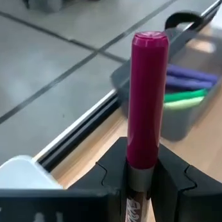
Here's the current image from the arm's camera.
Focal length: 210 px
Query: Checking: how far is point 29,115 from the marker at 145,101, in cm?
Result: 177.6
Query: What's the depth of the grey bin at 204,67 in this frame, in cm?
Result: 40.1
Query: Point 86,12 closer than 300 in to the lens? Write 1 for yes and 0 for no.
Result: 1
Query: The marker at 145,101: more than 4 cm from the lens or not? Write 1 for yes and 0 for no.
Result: 1
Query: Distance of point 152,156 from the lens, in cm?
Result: 7.6
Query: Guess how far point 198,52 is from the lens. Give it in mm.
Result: 399
